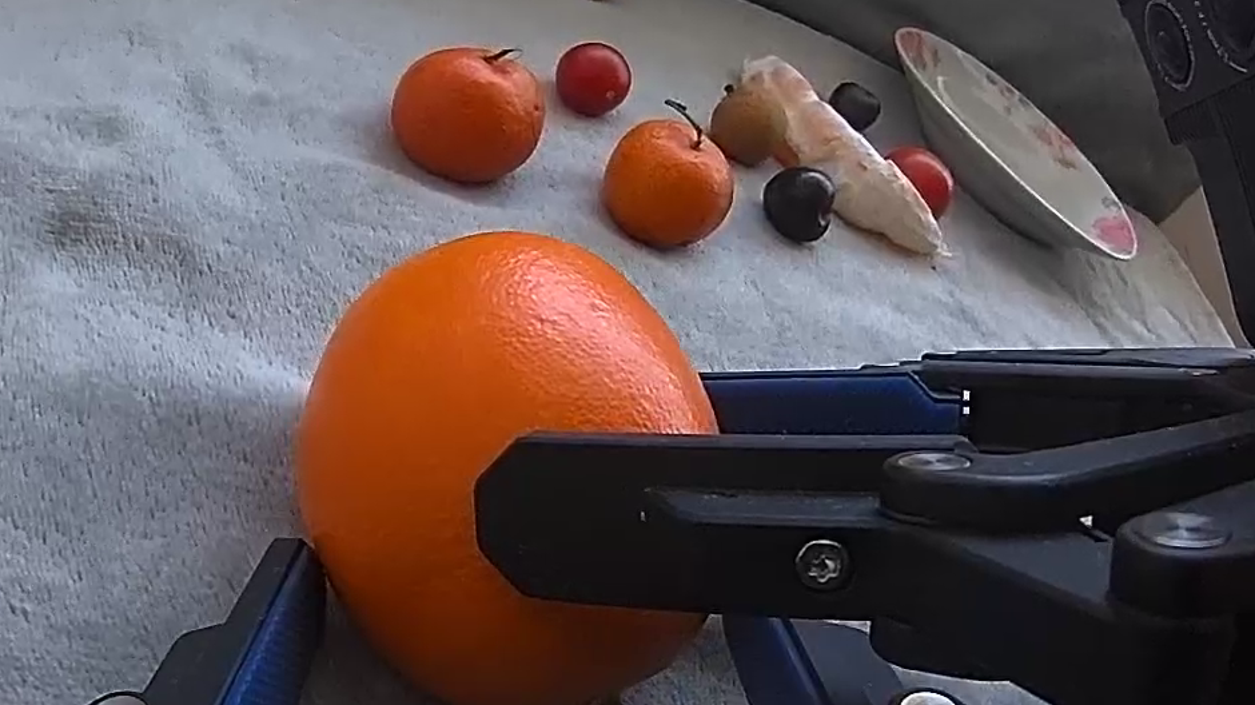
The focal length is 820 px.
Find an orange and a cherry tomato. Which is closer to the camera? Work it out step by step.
Orange: pixel (470, 112), depth ≈ 20.3 cm
Cherry tomato: pixel (915, 160), depth ≈ 29.8 cm
Compare the depths: 20.3 < 29.8
Closer to the camera: orange
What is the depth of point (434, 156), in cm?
20.9
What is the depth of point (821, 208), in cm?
25.3
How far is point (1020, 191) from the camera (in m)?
0.320
